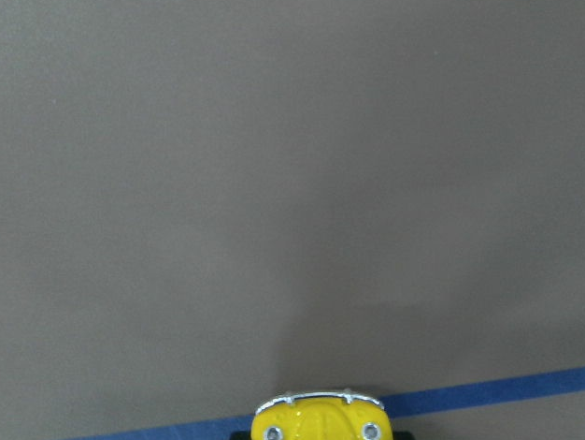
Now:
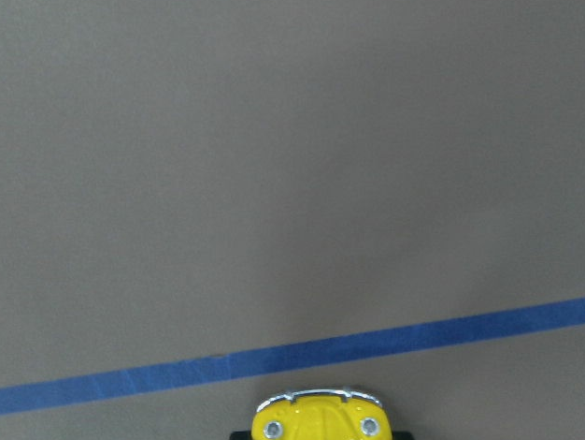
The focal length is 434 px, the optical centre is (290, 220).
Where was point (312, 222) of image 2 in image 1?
[345, 296]
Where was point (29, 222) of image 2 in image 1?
[91, 294]
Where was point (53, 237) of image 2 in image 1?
[112, 308]
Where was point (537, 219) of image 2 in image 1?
[552, 295]
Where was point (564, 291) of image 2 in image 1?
[575, 360]
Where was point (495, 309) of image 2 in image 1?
[511, 376]
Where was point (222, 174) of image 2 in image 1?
[265, 254]
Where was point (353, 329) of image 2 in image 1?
[381, 392]
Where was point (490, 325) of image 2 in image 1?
[506, 390]
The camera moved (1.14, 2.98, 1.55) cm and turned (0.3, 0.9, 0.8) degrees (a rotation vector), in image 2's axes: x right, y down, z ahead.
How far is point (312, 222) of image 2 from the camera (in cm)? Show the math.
Same point in image 1: (345, 296)
Lens distortion: small
With the camera's turn undone = (345, 296) rotated by (-0.3, -0.9, -0.8) degrees = (339, 297)
Shift in y = 297 − 222 = 75 px
Pixels from centre = 297 − 220 = 77 px
Depth = (focal length × move down − pixels from centre × move ahead) / shift = (434 × 2.98 − 77 × 1.55) / 75 = (1293.32 − 119.35) / 75 = 1173.97 / 75 = 15.7 cm
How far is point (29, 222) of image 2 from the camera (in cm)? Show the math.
Same point in image 1: (91, 294)
Lens distortion: small
With the camera's turn undone = (91, 294) rotated by (-0.3, -0.9, -0.8) degrees = (84, 300)
Shift in y = 300 − 222 = 78 px
Pixels from centre = 300 − 220 = 80 px
Depth = (focal length × move down − pixels from centre × move ahead) / shift = (434 × 2.98 − 80 × 1.55) / 78 = (1293.32 − 124) / 78 = 1169.32 / 78 = 15.0 cm
